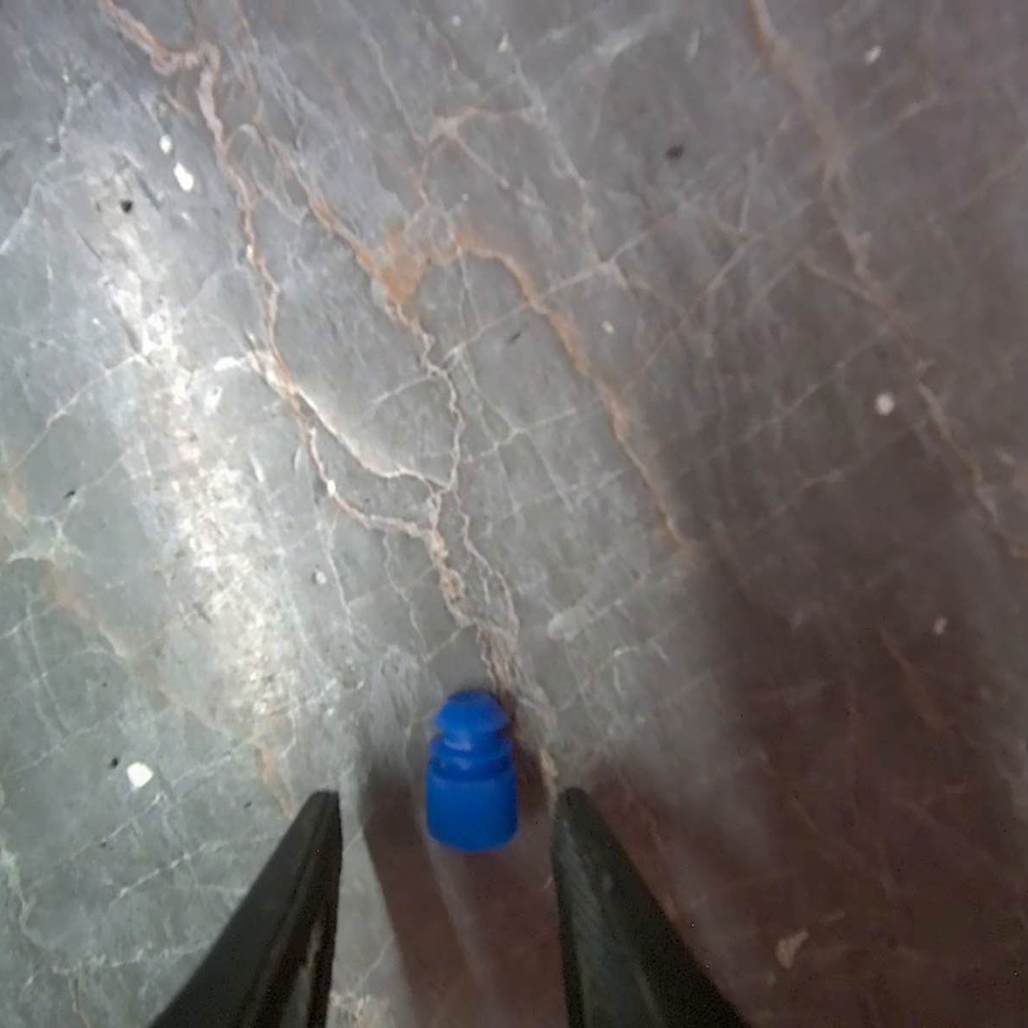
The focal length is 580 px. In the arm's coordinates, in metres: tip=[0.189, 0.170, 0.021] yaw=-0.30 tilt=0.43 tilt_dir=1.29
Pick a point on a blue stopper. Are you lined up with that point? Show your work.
Blue stopper: at (474, 773)
Going straight down, the gripper lands at: (442, 837)
Offset right in the picture ≈ 0.004 m
Offset up in the picture ≈ 0.010 m
Picture right, in the arm's axes = (cos(yaw), sin(yaw)) = (cos(-0.30), sin(-0.30)) = (0.955, -0.296)
Picture up, in the arm's axes = (-sin(yaw), cos(yaw)) = (0.296, 0.955)
Move = offset right · picture right + offset up · picture up = 0.004 · (0.955, -0.296) + 0.010 · (0.296, 0.955) = (0.007, 0.008) m
Target = tip + move = (0.189, 0.170) + (0.007, 0.008) = (0.196, 0.178) m
Distance to move = √(0.007² + 0.008²) = 0.011 m
Lined up (within 0.02 m)? 0.011 < 0.02, so yes
